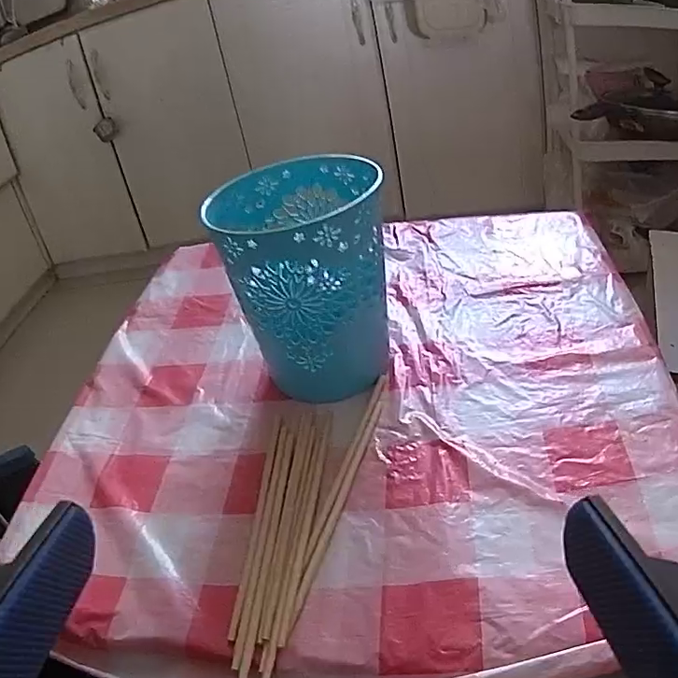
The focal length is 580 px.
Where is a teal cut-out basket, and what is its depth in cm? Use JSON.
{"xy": [294, 228], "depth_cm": 34.4}
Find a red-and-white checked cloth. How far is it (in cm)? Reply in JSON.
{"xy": [533, 392], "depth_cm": 40.7}
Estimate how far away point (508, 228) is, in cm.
60.1
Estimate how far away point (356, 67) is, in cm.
120.4
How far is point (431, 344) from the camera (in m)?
0.475
